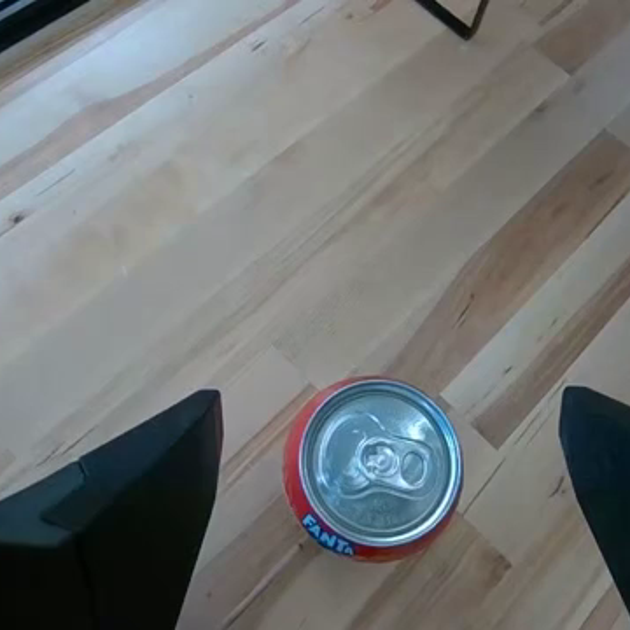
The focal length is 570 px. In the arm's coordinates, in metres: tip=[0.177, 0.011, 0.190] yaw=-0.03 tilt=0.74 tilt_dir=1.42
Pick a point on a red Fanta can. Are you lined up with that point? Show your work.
Red Fanta can: pixel (373, 464)
Where the gripper would land if lowered vertically: (346, 471)
Error right in the image ~ 0.009 m
Error up in the image ~ 0.002 m
Image right, in the arm's axes = (cos(yaw), sin(yaw)) = (cos(-0.03), sin(-0.03)) = (1.000, -0.030)
Image up, in the arm's axes = (-sin(yaw), cos(yaw)) = (0.030, 1.000)
Move = error right * image right + error up * image up = 0.009 * (1.000, -0.030) + 0.002 * (0.030, 1.000) = (0.009, 0.002) m
Goal = tip + move = (0.177, 0.011) + (0.009, 0.002) = (0.186, 0.013) m
Length of the move = sqrt(0.009**2 + 0.002**2) = 0.009 m
Lined up (within 0.02 m)? 0.009 < 0.02, so yes
